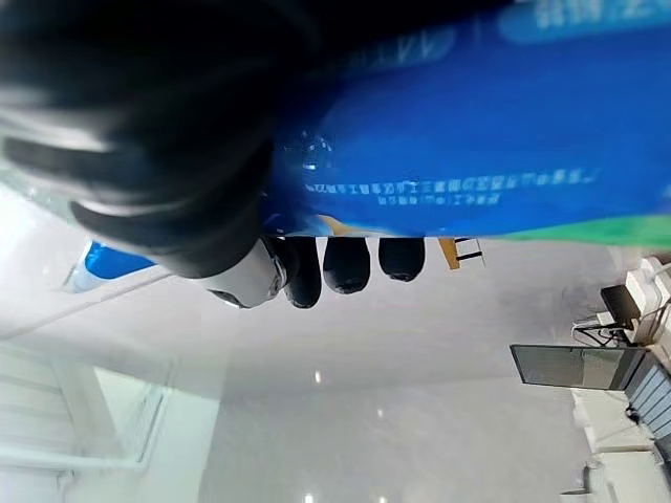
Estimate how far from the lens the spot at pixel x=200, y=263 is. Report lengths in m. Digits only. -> 0.083
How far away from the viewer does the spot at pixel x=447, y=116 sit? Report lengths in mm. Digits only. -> 70
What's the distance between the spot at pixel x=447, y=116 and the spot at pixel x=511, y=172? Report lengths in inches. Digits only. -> 0.7
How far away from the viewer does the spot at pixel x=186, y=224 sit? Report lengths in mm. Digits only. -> 70
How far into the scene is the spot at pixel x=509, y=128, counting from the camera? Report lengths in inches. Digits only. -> 2.6
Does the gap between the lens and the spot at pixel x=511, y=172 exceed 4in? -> no
